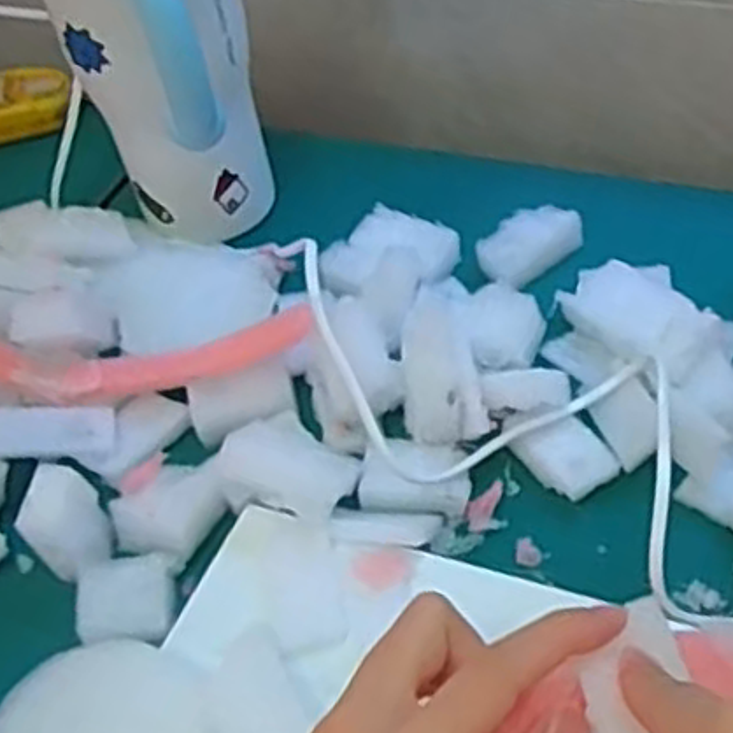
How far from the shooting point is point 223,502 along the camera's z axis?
1.603 feet

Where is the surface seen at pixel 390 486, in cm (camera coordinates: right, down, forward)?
(1.1, 5.2, 47.2)

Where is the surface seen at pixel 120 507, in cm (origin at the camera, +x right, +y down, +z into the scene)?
(-10.5, 6.0, 48.4)

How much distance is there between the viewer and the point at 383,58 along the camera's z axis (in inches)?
31.03

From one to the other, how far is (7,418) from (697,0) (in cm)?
47.5

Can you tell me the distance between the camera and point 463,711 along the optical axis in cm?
27.4

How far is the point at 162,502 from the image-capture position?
1.577ft

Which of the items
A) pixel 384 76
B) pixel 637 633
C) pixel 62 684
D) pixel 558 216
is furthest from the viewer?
pixel 384 76

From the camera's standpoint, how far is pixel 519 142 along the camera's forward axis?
2.593 feet

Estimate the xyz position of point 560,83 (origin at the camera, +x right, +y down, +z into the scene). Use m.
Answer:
(0.137, -0.200, 0.741)

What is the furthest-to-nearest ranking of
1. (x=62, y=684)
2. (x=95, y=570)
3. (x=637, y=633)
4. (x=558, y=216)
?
(x=558, y=216) > (x=95, y=570) > (x=62, y=684) > (x=637, y=633)

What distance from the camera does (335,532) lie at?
0.46m

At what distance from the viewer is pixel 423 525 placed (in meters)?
0.46

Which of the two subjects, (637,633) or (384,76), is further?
(384,76)

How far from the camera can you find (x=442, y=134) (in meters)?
0.81

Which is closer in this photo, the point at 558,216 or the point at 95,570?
the point at 95,570

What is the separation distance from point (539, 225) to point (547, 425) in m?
0.13

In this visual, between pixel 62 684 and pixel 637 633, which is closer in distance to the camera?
pixel 637 633

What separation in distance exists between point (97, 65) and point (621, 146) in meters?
0.38

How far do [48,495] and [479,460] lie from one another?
0.18m

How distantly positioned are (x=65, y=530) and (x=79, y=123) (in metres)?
0.27

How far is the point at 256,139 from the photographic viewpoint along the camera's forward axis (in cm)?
62.4

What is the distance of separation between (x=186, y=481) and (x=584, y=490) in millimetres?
175
